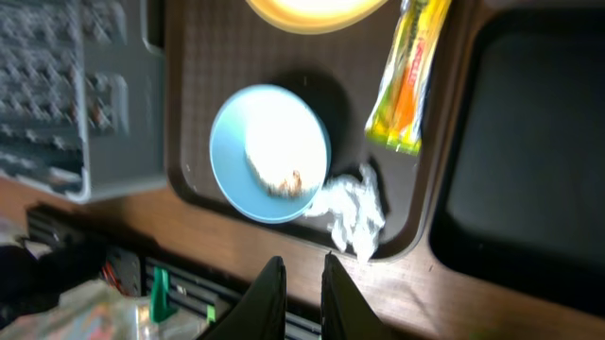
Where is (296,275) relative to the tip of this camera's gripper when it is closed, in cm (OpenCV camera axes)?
(-0.3, 7.9, 23.3)

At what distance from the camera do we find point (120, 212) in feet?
1.444

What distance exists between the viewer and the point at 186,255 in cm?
39.6

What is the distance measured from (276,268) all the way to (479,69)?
225mm

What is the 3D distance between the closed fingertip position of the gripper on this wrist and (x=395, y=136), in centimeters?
17.9

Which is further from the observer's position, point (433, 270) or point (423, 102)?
point (433, 270)

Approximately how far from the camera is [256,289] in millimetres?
74

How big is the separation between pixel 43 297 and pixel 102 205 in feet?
0.459

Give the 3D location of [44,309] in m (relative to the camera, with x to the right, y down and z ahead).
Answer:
(-0.297, 0.164, 0.354)

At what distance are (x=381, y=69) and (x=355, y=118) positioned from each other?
46 mm

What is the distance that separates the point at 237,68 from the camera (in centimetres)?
31.8

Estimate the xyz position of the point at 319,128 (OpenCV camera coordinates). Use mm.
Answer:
(15, -32, 247)

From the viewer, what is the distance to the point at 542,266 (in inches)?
9.08

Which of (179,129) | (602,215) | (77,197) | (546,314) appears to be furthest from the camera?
(179,129)

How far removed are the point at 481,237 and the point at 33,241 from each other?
26.55 inches

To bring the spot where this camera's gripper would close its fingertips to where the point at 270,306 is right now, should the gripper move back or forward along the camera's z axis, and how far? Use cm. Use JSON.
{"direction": "back", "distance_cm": 2.8}

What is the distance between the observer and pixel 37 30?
1.391 ft

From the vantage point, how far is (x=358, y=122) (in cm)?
27.2

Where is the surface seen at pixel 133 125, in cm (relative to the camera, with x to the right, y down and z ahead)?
(-18.2, -4.8, 33.5)

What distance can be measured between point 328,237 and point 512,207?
0.156 m

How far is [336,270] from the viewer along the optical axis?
8.3 cm

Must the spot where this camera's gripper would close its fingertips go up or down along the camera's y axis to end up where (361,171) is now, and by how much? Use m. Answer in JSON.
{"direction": "up", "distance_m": 0.033}

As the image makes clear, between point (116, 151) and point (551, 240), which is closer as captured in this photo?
point (551, 240)

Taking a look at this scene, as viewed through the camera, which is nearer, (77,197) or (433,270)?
(433,270)

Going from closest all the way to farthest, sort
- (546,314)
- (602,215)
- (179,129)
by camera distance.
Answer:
(602,215) < (546,314) < (179,129)

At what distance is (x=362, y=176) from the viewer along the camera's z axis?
27.6 centimetres

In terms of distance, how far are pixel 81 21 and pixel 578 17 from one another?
38.6cm
